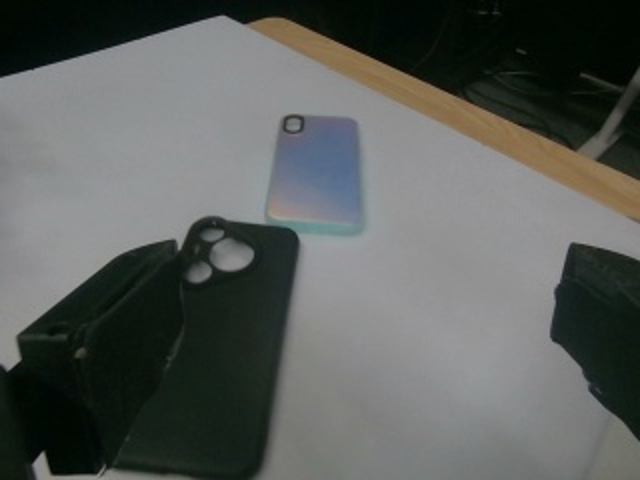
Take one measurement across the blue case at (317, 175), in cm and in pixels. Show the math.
True span ≈ 7.4 cm
Edges: (271, 175), (361, 175)
Span in the image = 361 - 271 = 90 px
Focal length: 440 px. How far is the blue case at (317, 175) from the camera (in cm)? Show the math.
Distance from the camera = focal length × true span / span in the image = 440 × 7.4 / 90 = 36.2 cm
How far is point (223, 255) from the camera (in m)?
0.291
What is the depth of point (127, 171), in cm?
35.5
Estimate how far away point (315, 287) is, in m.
0.287
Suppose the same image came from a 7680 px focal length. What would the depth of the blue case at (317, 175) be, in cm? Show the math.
Distance from the camera = focal length × true span / span in the image = 7680 × 7.4 / 90 = 631.5 cm
